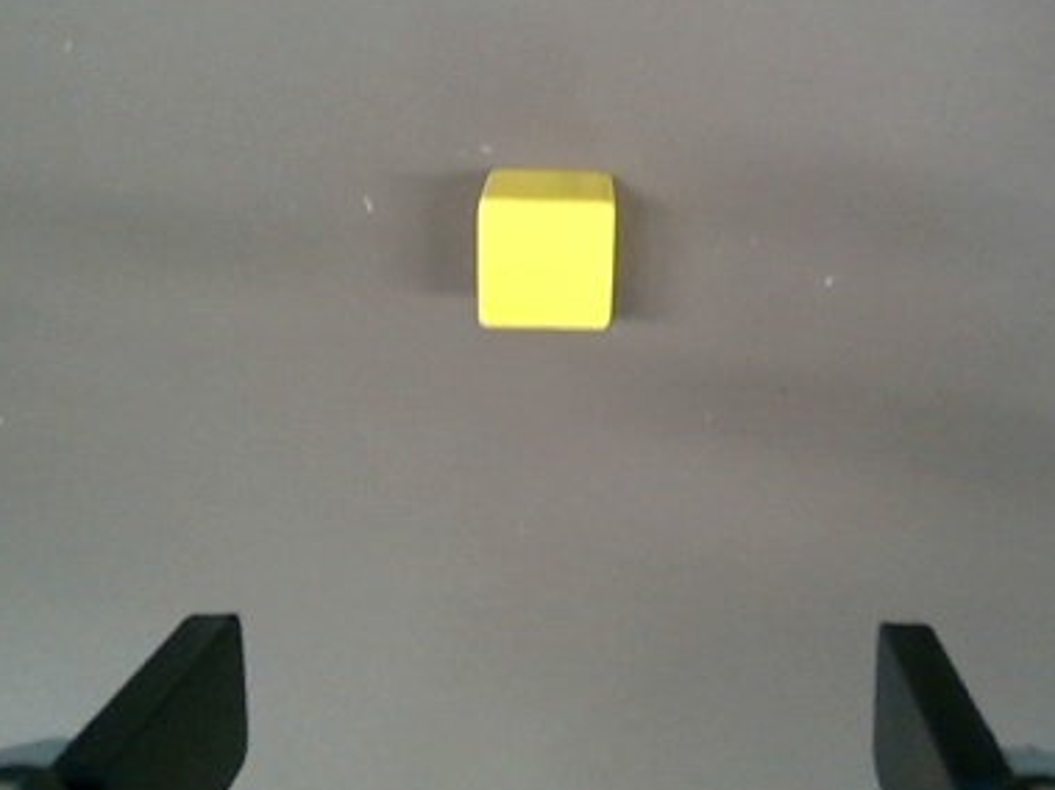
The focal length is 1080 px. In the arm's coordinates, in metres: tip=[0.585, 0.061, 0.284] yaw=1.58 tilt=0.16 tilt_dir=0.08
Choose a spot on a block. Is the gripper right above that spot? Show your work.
Block: at (546, 251)
Spot straight below the gripper: (596, 240)
Gap right in the picture: about -0.018 m
Gap up in the picture: about -0.004 m
Picture right, in the arm's axes = (cos(yaw), sin(yaw)) = (cos(1.58), sin(1.58)) = (-0.009, 1.000)
Picture up, in the arm's axes = (-sin(yaw), cos(yaw)) = (-1.000, -0.009)
Move = gap right * picture right + gap up * picture up = -0.018 * (-0.009, 1.000) + (-0.004) * (-1.000, -0.009) = (0.004, -0.018) m
Target = tip + move = (0.585, 0.061) + (0.004, -0.018) = (0.589, 0.043) m
Distance to move = sqrt(0.004^2 + (-0.018)^2) = 0.018 m
Lined up (within 0.02 m)? 0.018 < 0.02, so yes
